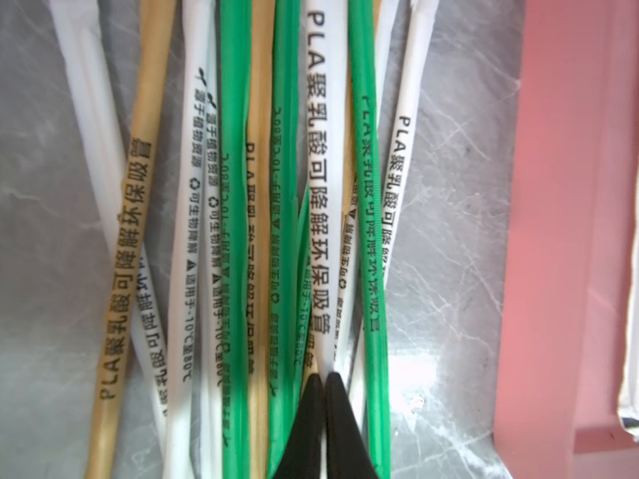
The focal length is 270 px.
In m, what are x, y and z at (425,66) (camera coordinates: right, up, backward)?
(0.048, 0.073, -0.118)

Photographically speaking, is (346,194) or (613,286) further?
(613,286)

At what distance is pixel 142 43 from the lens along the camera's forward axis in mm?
99

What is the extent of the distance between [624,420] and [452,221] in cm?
14.1

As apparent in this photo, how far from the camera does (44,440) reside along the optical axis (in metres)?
0.114

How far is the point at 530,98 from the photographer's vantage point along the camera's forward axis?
0.123 m

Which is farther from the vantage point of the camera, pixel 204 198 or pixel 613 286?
pixel 613 286

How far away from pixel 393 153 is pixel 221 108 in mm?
74

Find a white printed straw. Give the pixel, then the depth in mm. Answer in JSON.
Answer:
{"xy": [320, 207], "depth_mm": 99}

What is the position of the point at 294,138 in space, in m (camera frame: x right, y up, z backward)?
(-0.010, 0.039, -0.110)

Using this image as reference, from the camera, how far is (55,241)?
108 millimetres

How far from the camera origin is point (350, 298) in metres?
0.118

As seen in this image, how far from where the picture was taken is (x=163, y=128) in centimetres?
10.8

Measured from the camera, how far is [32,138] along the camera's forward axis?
10.4 cm

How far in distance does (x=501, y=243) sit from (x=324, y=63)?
0.112 m

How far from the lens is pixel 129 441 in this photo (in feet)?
0.387

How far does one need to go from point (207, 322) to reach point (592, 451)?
21.3 centimetres

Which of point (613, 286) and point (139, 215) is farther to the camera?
point (613, 286)
